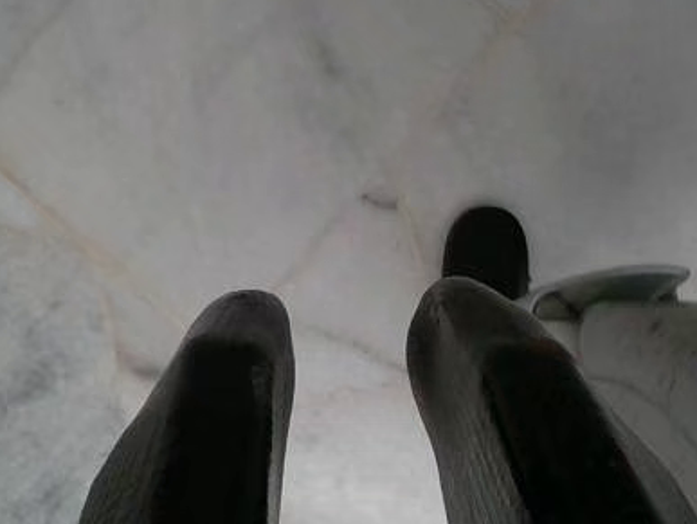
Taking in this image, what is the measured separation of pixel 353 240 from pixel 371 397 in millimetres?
143

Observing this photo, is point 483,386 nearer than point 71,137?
Yes

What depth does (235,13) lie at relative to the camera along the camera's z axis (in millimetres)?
664

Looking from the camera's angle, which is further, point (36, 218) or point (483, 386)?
point (36, 218)

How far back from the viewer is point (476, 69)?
25.58 inches

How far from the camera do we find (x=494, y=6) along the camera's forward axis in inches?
25.43

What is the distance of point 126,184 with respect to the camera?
67.9 cm

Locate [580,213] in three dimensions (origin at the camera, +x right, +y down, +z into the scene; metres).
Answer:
(0.200, -0.042, 0.647)

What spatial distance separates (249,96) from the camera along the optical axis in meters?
0.665

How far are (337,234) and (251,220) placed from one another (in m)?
0.081

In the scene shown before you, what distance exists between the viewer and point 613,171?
64.4cm

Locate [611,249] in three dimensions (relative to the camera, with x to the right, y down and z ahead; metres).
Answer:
(0.226, -0.011, 0.646)

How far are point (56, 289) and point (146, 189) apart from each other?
0.132m

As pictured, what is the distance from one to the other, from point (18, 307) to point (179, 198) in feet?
0.635

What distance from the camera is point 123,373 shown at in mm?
688

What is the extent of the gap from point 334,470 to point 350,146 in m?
0.298

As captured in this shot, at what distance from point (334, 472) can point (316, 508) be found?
1.55 inches

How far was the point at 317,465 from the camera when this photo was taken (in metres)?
0.677

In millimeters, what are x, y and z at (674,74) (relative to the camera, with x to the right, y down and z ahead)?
(276, -159, 637)

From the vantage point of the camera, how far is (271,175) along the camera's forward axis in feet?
2.187

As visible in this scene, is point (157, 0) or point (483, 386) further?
point (157, 0)
